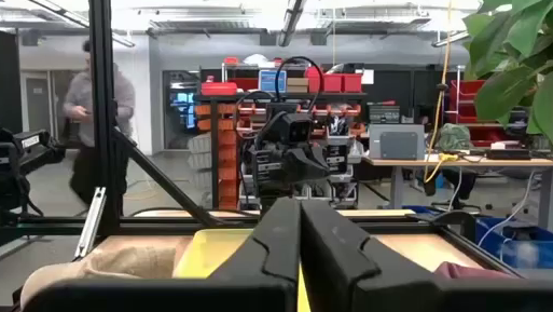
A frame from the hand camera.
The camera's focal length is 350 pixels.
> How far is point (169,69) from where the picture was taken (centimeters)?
Estimated at 481.6 cm.
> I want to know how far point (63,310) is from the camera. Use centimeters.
Maybe 3.3 cm.
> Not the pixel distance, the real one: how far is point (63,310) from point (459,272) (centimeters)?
I'd say 50.4 cm.
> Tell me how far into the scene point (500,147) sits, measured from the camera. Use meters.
The camera is 2.496 m from point (500,147).
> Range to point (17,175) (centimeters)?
Looks like 71.8 cm.
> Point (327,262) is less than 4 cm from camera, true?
no
